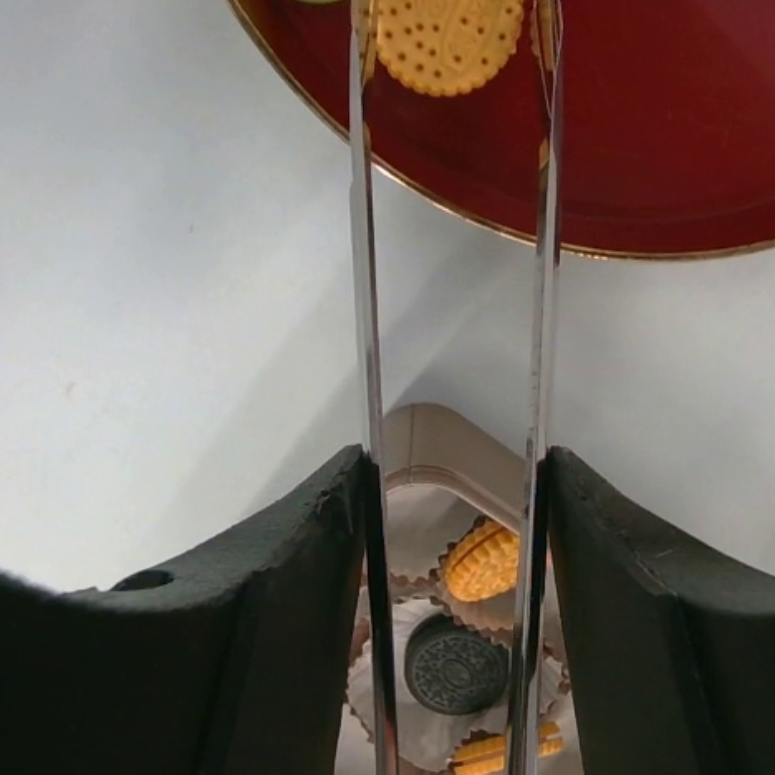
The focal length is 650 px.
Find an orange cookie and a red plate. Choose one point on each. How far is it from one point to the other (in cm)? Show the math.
Orange cookie: at (447, 33), depth ≈ 19.5 cm
Red plate: at (746, 113), depth ≈ 21.4 cm
Offset in the image plane ≈ 10.0 cm
Depth offset = 21.4 − 19.5 = 1.9 cm
Distance = √(offset in the image plane² + depth offset²) = √(10.0² + 1.9²) = 10.2 cm
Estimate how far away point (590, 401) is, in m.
0.25
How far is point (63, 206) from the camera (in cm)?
21.9
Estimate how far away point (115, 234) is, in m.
0.22
